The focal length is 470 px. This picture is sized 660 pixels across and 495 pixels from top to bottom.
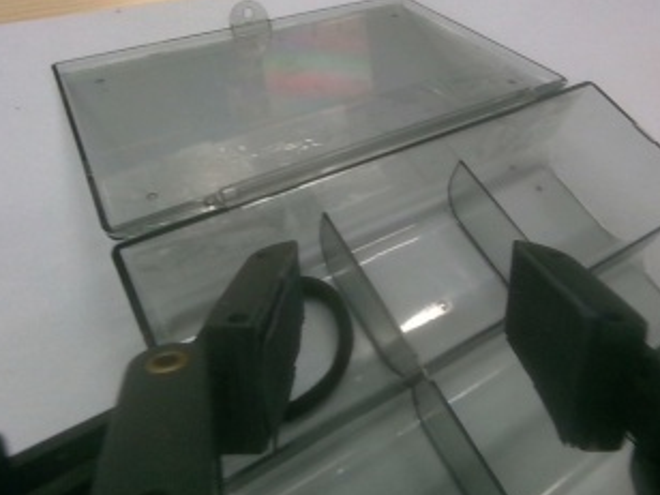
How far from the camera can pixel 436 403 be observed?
13.3 centimetres

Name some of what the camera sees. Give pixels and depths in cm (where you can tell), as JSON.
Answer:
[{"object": "box", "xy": [463, 273], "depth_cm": 17.6}, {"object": "black ring", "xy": [322, 346]}]

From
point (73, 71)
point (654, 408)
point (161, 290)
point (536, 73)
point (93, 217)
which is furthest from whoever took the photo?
point (536, 73)

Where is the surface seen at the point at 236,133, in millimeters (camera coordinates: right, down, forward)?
(-39, -48, 199)

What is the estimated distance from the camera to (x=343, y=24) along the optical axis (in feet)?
0.808

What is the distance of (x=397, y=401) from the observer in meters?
0.148

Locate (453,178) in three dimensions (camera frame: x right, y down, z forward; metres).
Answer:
(0.049, -0.027, 0.183)

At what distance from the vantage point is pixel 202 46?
0.225 meters

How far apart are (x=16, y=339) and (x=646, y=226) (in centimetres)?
22.9

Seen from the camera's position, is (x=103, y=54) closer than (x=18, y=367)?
No

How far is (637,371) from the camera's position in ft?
0.229

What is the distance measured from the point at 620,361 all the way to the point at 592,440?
15mm

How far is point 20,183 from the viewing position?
178 millimetres

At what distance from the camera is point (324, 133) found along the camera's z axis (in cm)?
20.4

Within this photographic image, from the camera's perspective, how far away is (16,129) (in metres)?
0.190

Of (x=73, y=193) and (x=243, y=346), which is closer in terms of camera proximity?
(x=243, y=346)

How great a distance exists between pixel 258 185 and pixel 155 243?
3.2 centimetres

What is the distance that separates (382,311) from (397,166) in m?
0.052
